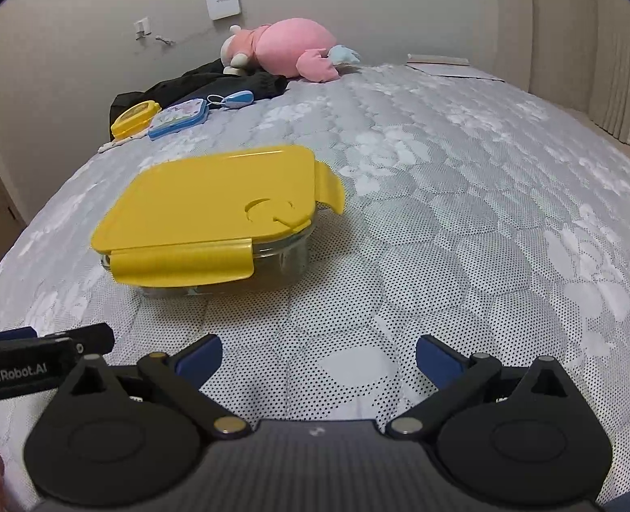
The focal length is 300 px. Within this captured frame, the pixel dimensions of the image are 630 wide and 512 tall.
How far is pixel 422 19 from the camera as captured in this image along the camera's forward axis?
2.979 ft

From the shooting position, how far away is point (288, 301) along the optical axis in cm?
22.8

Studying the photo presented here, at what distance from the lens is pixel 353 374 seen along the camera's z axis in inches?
6.99

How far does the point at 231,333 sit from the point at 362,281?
108mm

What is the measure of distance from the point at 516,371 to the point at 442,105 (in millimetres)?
634

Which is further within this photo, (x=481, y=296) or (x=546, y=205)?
(x=546, y=205)

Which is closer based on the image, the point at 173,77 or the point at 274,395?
the point at 274,395

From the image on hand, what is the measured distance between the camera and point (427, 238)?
260mm

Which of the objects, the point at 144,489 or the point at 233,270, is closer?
the point at 144,489

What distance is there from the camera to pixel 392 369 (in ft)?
0.576

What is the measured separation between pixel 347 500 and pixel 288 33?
1.060m

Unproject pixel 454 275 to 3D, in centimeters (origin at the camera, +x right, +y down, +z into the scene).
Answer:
(11.3, 1.5, 22.5)

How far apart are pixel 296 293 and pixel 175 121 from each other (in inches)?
24.14

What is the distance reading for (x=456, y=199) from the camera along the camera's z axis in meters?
0.300

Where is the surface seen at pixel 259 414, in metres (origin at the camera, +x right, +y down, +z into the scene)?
(-0.034, 0.097, 0.164)

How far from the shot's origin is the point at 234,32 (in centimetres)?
85.3

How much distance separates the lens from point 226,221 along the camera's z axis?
20.4 centimetres
